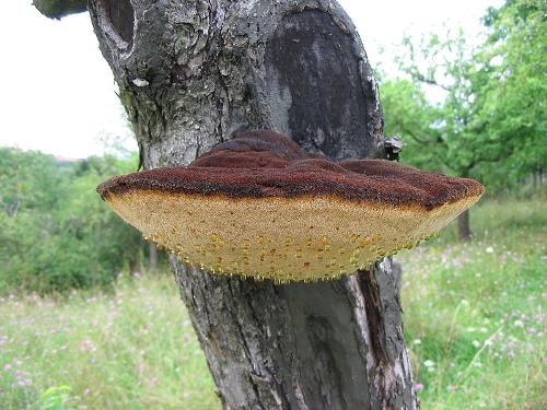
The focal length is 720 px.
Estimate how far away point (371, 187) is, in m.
0.486
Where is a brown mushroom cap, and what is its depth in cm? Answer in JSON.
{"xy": [288, 209], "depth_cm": 47.7}
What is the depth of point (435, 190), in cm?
52.3
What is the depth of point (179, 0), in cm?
67.0
